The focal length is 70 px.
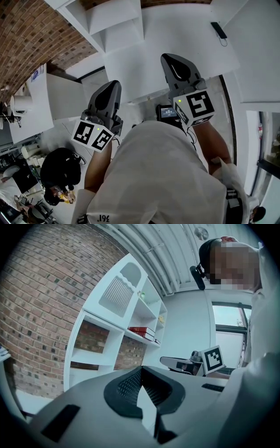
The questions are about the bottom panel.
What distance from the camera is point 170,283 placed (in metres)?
1.309

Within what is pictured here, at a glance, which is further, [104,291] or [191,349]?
[191,349]

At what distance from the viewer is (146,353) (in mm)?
1102

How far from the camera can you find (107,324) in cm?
37.3

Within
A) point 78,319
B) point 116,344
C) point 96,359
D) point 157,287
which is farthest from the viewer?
point 157,287

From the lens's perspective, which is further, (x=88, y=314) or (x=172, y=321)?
(x=172, y=321)

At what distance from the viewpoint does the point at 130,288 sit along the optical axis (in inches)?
17.40

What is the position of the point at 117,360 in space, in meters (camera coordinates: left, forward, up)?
(0.272, 0.780, -0.296)

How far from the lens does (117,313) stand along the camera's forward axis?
0.397 m

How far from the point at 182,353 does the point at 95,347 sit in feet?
4.066

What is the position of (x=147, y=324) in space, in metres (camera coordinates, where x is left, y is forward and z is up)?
(-0.093, 0.866, 0.157)

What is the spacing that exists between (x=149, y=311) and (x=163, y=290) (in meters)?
1.058

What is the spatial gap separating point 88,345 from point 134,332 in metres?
0.472

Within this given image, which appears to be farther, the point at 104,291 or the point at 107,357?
the point at 107,357

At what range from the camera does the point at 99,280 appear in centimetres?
49.6

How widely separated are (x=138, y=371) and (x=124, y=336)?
30.01 inches

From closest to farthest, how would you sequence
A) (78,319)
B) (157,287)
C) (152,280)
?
(78,319) → (152,280) → (157,287)

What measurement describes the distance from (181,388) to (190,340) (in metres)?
1.251

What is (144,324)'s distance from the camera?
889mm

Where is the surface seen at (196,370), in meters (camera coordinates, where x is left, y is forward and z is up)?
(-0.155, 0.142, -0.096)

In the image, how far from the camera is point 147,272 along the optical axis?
101.0 cm

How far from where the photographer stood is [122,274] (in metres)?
0.365

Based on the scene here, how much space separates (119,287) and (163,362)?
1.605 ft
